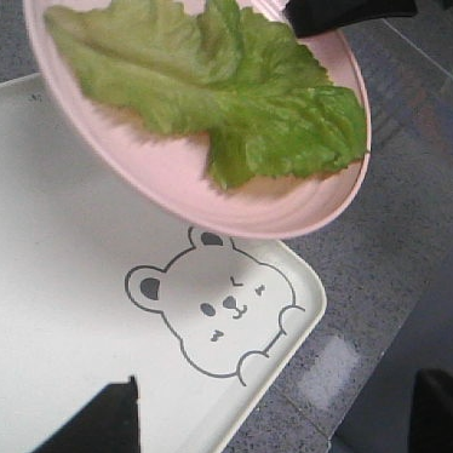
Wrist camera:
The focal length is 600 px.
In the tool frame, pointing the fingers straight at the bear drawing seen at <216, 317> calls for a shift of 0.029 meters left and 0.092 meters down.
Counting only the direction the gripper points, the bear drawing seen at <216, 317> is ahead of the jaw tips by 0.228 meters.
